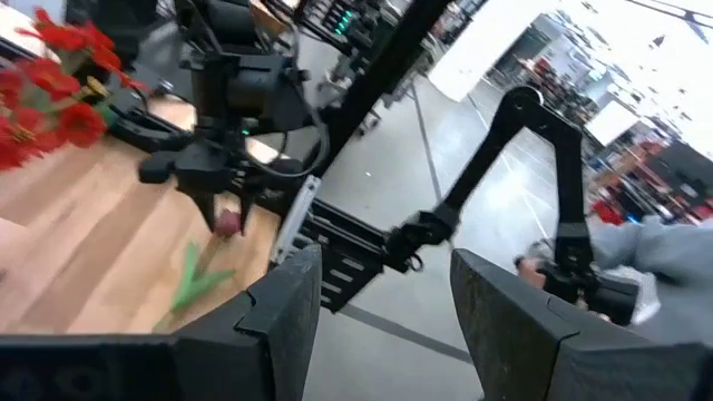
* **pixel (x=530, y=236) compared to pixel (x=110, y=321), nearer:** pixel (x=110, y=321)
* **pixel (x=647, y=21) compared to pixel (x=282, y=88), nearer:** pixel (x=282, y=88)
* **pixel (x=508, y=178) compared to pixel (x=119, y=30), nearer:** pixel (x=119, y=30)
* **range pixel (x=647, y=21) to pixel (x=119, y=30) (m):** 5.69
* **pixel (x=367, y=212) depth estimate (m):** 2.41
